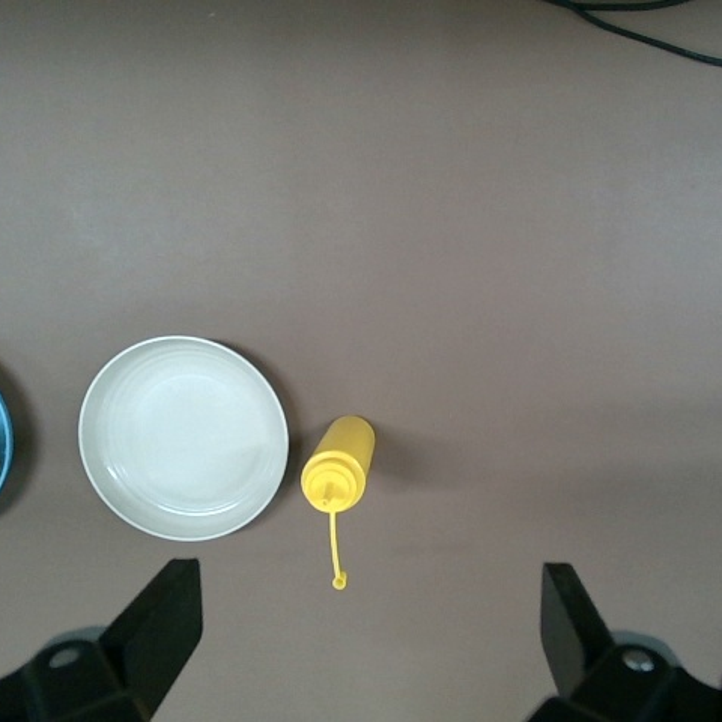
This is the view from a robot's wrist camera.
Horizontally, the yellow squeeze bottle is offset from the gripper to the left.
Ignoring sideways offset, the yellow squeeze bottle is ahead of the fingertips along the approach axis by 25.1 centimetres.
